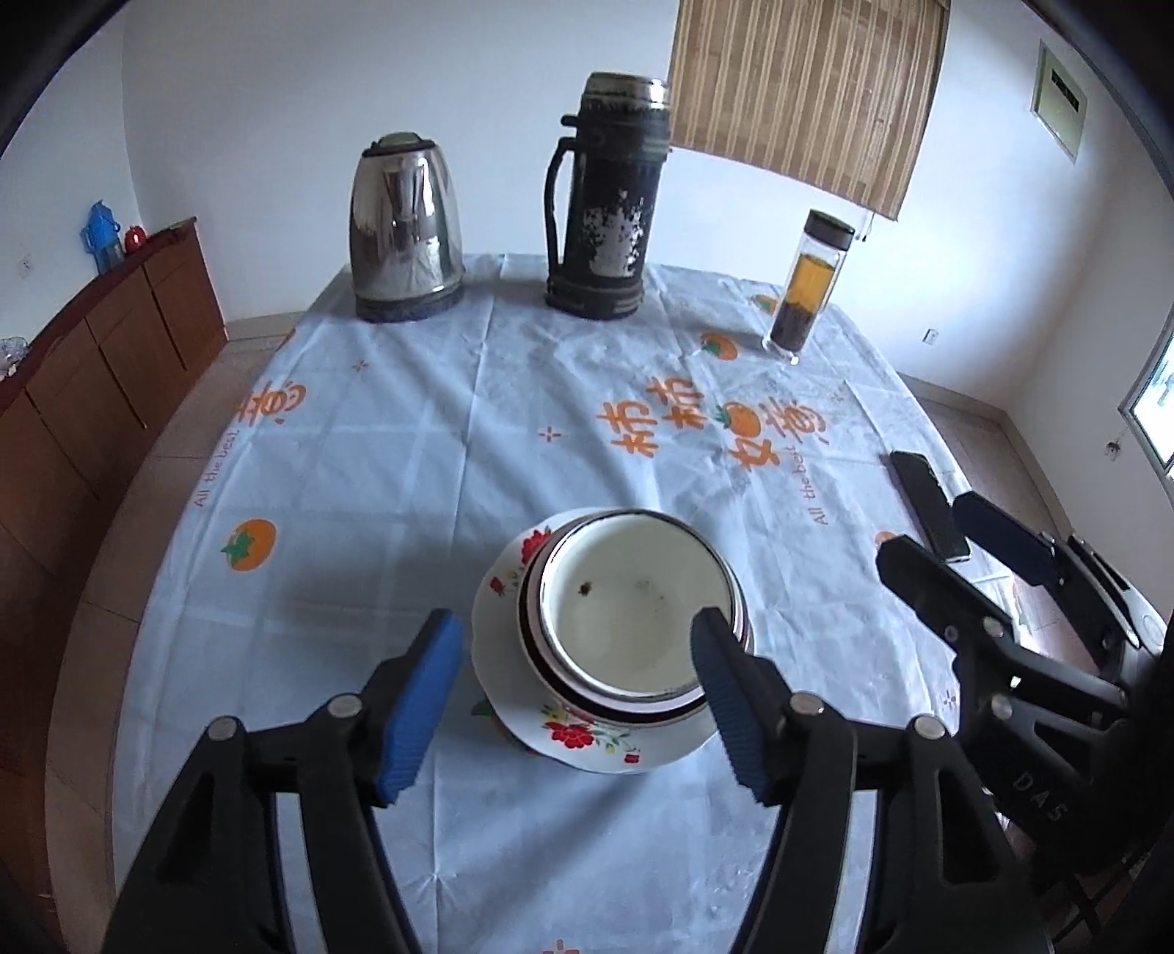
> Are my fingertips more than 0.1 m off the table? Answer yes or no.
Yes.
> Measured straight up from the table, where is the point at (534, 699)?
About 0.037 m.
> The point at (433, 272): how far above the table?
About 0.051 m.
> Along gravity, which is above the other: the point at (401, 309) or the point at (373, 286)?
The point at (373, 286).
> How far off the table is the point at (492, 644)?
About 0.045 m.
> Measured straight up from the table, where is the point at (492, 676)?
About 0.044 m.
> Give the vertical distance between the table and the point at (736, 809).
About 0.000 m.
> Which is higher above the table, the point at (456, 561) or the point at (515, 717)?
The point at (515, 717).
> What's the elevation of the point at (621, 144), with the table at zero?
About 0.237 m.
